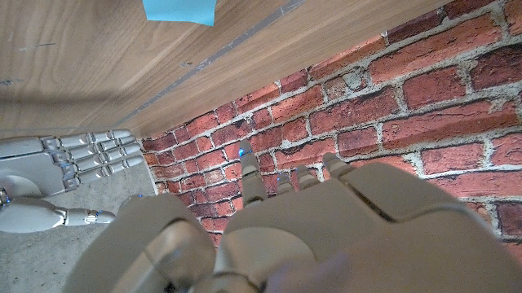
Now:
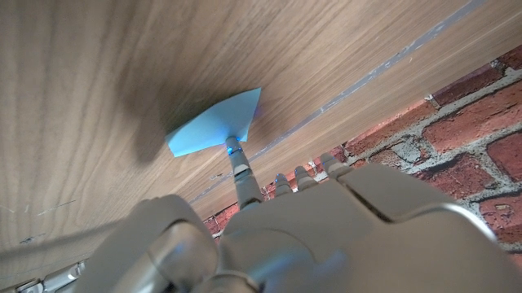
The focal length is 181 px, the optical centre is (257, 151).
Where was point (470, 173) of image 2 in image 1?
[386, 101]
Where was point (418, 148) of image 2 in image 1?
[360, 78]
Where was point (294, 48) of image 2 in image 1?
out of view
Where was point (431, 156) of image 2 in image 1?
[367, 86]
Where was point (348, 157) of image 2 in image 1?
[309, 81]
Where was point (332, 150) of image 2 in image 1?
[298, 73]
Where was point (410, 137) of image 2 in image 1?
[359, 68]
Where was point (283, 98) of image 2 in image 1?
out of view
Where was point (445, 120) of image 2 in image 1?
[387, 56]
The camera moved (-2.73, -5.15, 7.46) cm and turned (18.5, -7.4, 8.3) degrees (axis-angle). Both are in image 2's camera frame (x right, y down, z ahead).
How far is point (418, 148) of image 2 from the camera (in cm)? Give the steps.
In image 1: (360, 78)
Lens distortion: small, but non-square pixels can throw off triangulation
Depth by eye ≈ 35.0 cm
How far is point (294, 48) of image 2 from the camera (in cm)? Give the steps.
In image 1: out of view, so can't triangulate
Depth by eye ≈ 11.8 cm
